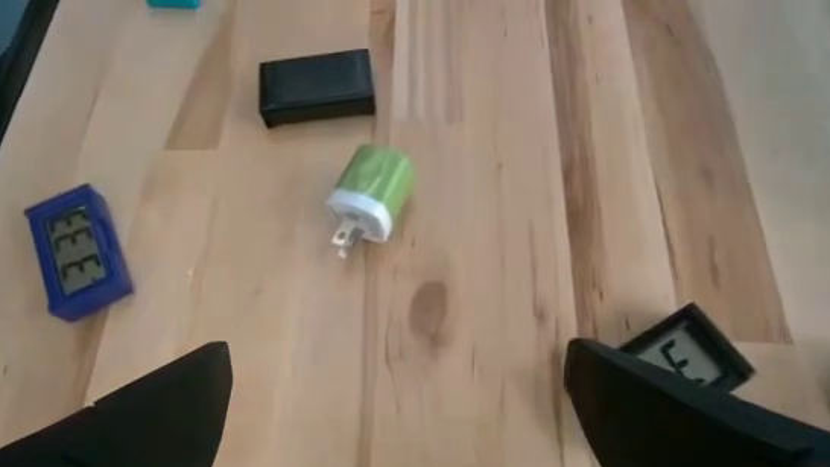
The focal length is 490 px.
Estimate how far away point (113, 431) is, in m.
0.066
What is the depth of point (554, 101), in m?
0.265
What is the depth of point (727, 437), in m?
0.066
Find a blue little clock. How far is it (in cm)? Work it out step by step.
Location: (73, 233)
Edges: (39, 265), (117, 240)
Span in pixels = sqrt((117 - 39)^2 + (265 - 240)^2) = 82 px
Actual span ≈ 3.8 cm
Depth = focal length * actual span / span in pixels = 490 * 3.8 / 82 = 22.7 cm
